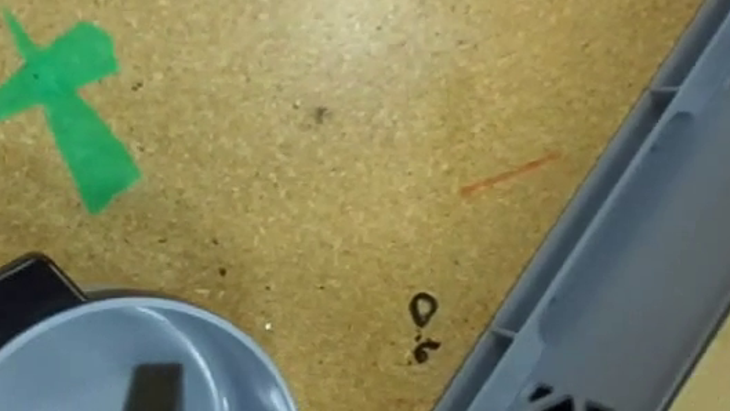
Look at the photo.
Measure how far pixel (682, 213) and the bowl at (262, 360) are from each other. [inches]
Roughly 7.2 inches
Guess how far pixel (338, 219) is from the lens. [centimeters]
Roughly 40.5 centimeters
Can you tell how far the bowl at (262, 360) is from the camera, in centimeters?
Roughly 34.7 centimeters
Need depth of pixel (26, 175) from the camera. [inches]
Roughly 13.6 inches
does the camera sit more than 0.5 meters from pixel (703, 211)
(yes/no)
No
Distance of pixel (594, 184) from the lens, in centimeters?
Roughly 45.6 centimeters
